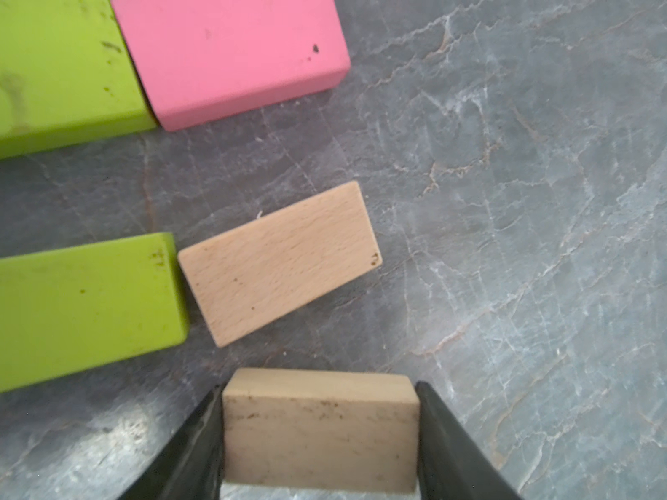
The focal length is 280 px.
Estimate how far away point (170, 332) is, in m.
0.079
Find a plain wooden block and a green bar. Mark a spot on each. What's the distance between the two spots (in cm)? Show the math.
Plain wooden block: at (269, 266), depth ≈ 8.7 cm
Green bar: at (16, 322), depth ≈ 6.9 cm
Difference across the image ≈ 6.0 cm
Depth difference = 8.7 - 6.9 = 1.8 cm
Total distance = sqrt(difference across the image^2 + depth difference^2) = sqrt(6.0^2 + 1.8^2) = 6.3 cm
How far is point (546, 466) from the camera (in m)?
0.155
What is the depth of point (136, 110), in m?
0.073
